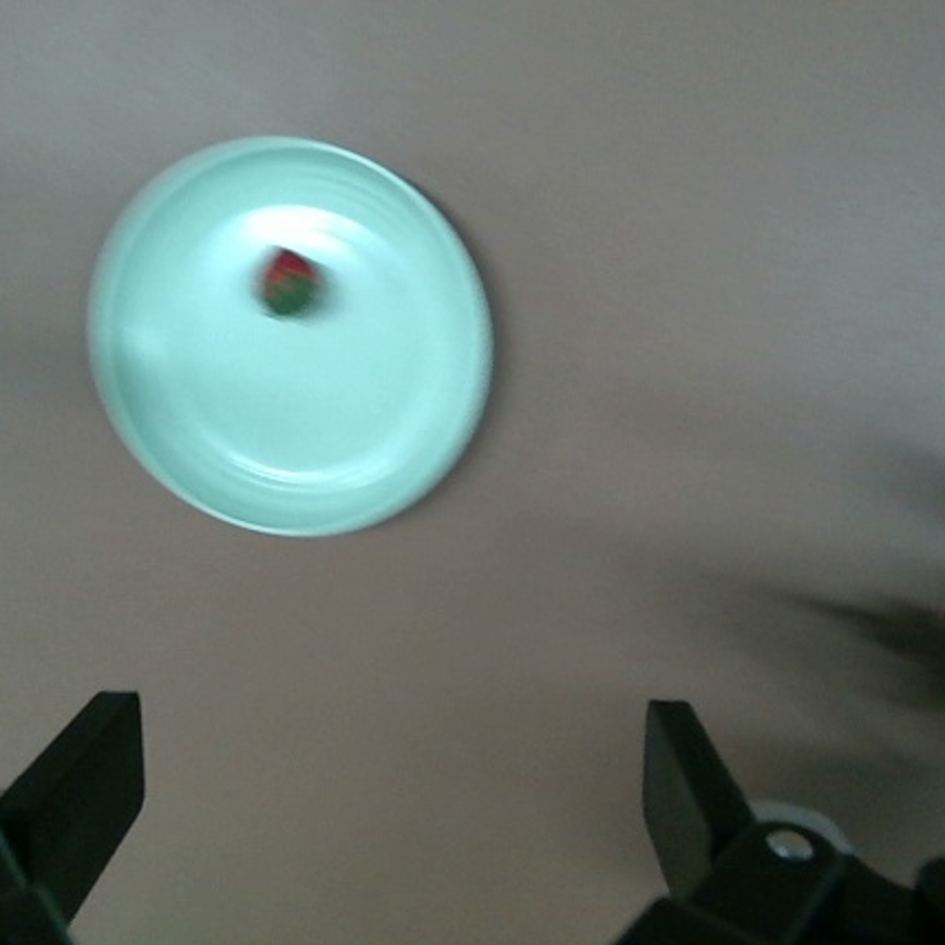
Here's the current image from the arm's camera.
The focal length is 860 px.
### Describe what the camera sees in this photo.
A round, pale turquoise dish with a small red and green item on it sits on a plain brownish-grey surface. Two dark gripper fingers show at the bottom of the view, and there is a dark blur at the right edge.

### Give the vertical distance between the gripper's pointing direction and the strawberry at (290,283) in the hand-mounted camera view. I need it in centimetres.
Moving 11 cm up aligns it.

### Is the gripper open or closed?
The gripper is open.

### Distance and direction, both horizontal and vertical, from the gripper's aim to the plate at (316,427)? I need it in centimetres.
6 cm left and 4 cm up, roughly.

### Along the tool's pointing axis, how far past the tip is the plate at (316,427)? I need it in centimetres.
29 cm more.

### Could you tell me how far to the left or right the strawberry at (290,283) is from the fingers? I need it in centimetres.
7 cm left, approximately.

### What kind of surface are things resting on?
A plain brownish-grey flat surface

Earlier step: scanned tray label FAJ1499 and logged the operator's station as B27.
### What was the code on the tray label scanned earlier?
FAJ1499

